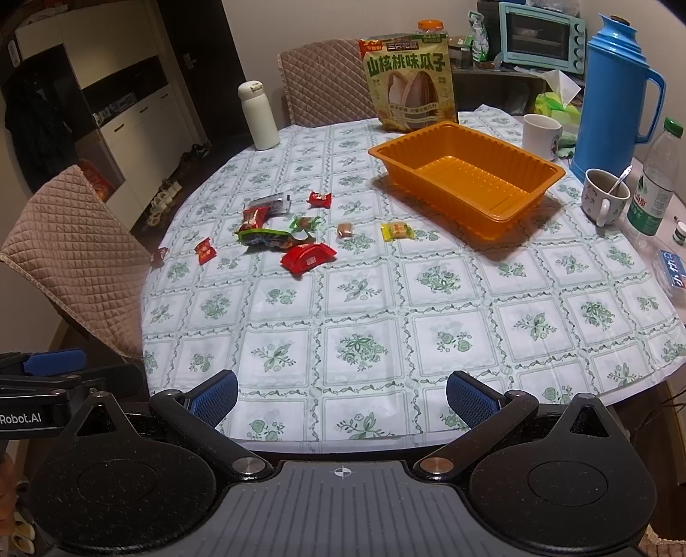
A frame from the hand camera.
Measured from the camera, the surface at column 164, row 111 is 230.2 centimetres away.
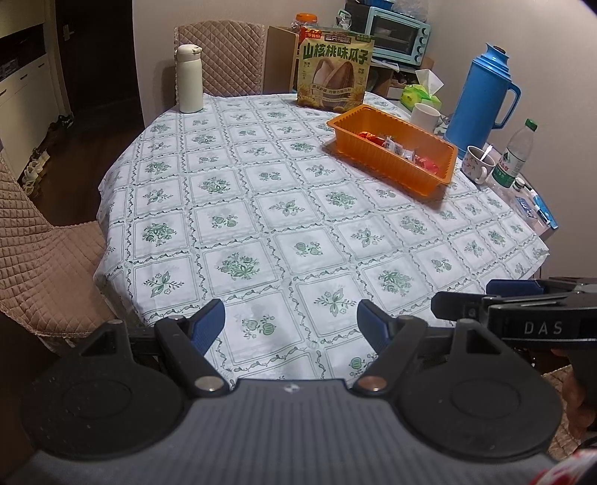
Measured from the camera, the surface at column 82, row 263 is 68.2 centimetres away.
